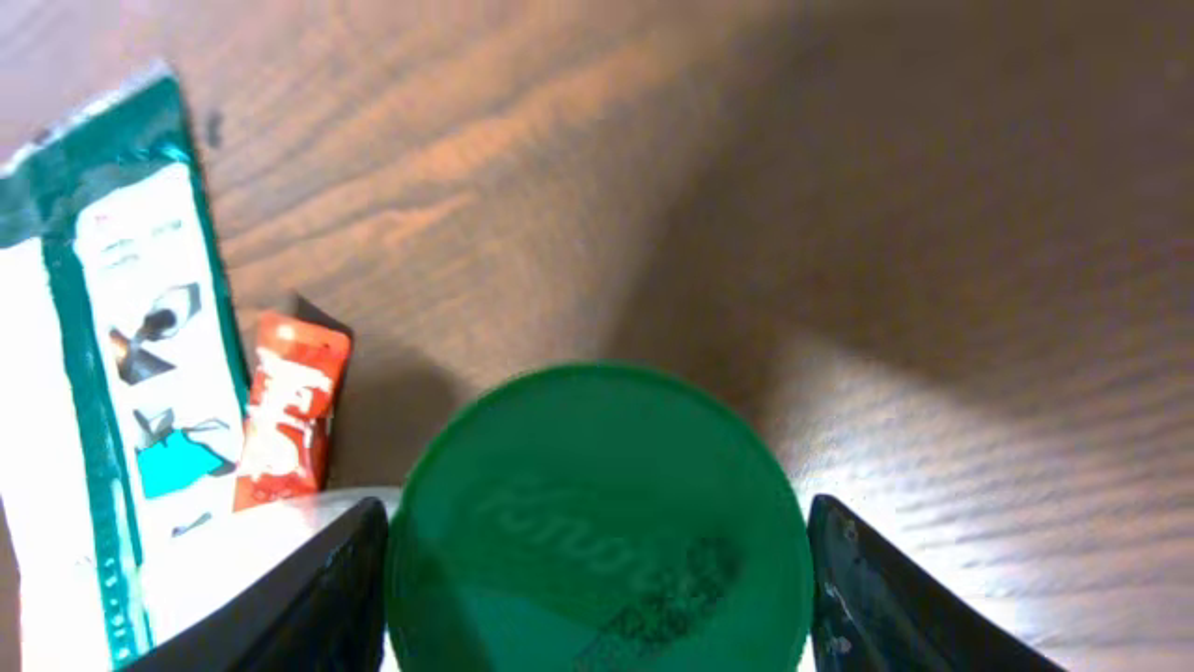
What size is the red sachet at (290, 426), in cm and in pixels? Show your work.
Physical span ≈ 6.5 cm
Opposite edges: (280, 498), (306, 324)
Span in the image = √((306 − 280)² + (498 − 324)²) = 176 px
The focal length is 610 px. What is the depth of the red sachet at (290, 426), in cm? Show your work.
Distance = focal length × physical span ÷ span in the image = 610 × 6.5 ÷ 176 = 22.5 cm
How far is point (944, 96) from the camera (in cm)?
13.8
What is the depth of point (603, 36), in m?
0.174
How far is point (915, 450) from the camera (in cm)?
14.4
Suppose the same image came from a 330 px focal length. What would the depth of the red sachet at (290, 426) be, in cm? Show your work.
Distance = focal length × physical span ÷ span in the image = 330 × 6.5 ÷ 176 = 12.2 cm
